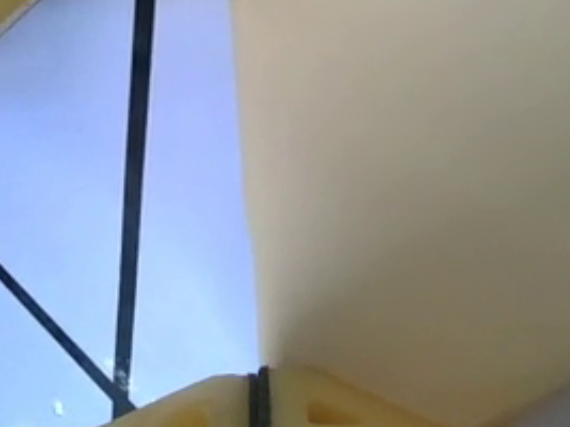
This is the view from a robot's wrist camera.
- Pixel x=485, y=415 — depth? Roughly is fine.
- 3 inches.
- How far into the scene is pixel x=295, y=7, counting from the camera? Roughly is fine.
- 3 inches.
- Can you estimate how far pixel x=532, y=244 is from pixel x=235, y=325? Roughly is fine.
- 2 inches.
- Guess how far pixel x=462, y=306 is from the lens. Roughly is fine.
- 3 inches.
